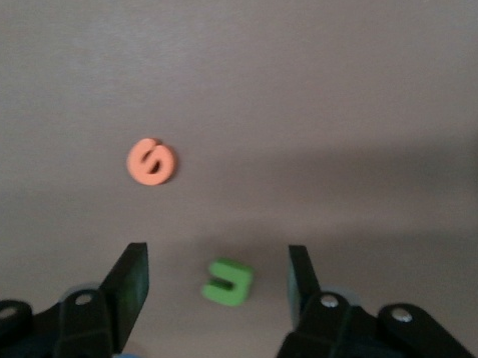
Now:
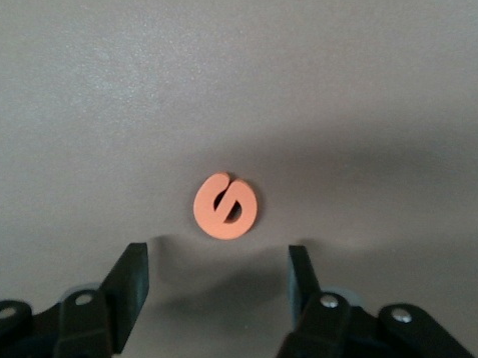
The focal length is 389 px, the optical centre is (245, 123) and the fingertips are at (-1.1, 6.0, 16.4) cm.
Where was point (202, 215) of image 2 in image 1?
[132, 166]
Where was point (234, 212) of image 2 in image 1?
[156, 167]
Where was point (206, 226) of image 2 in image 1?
[132, 175]
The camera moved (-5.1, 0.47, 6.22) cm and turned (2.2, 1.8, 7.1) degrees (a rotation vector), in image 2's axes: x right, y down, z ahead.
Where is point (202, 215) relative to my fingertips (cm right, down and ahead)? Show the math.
Same point in image 1: (132, 166)
Lens distortion: small
Without the rotation = (132, 166) rotated by (-2.2, -1.8, -7.1) degrees = (125, 196)
Disparity in x = 125 - 202 = -77 px
Pixels from centre = 125 - 245 = -120 px
Depth = (focal length * move right - pixels from centre * move ahead) / disparity = (389 * (-5.1) - (-120) * 6.22) / (-77) = (-1983.9 - (-746.4)) / (-77) = -1237.5 / (-77) = 16.1 cm
Right of the camera = (x - centre x) * depth / focal length = (202 - 245) * 16.1 / 389 = -1.8 cm
Down from the camera = (y - centre y) * depth / focal length = (215 - 123) * 16.1 / 389 = 3.8 cm
Offset = (right, down, depth) - fingertips = (-1.8, 3.8, 16.1) - (-1.1, 6.0, 16.4) = (-0.7, -2.2, -0.3) cm
Between the fingers? no
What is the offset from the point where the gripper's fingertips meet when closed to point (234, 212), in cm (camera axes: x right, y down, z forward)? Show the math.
Same point in image 1: (156, 167)
Lens distortion: small
Without the rotation = (156, 167) rotated by (-2.2, -1.8, -7.1) degrees = (150, 194)
Disparity in x = 150 - 234 = -84 px
Pixels from centre = 150 - 245 = -95 px
Depth = (focal length * move right - pixels from centre * move ahead) / disparity = (389 * (-5.1) - (-95) * 6.22) / (-84) = (-1983.9 - (-590.9)) / (-84) = -1393 / (-84) = 16.6 cm
Right of the camera = (x - centre x) * depth / focal length = (234 - 245) * 16.6 / 389 = -0.5 cm
Down from the camera = (y - centre y) * depth / focal length = (212 - 123) * 16.6 / 389 = 3.8 cm
Offset = (right, down, depth) - fingertips = (-0.5, 3.8, 16.6) - (-1.1, 6.0, 16.4) = (0.6, -2.2, 0.2) cm
Between the fingers? no
